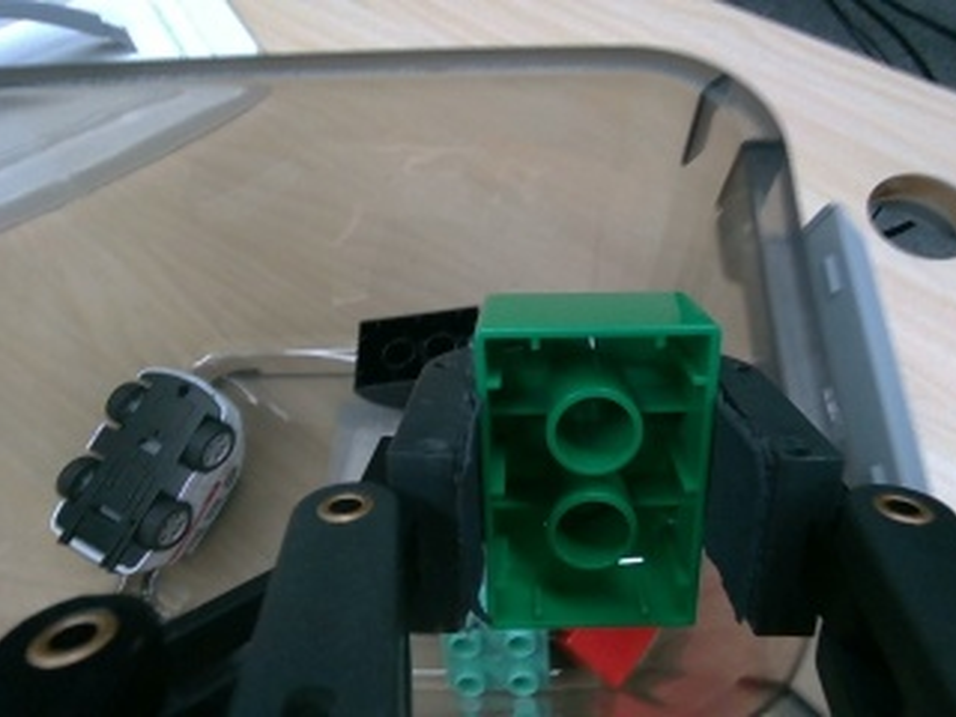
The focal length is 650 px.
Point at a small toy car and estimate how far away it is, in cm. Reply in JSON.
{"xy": [141, 491], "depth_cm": 21.0}
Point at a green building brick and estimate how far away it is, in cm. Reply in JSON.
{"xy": [590, 503], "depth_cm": 9.2}
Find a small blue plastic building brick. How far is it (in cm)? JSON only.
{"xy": [494, 658], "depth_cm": 19.5}
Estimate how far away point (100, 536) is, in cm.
20.7
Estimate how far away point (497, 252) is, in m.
0.297
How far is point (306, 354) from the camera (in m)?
0.275
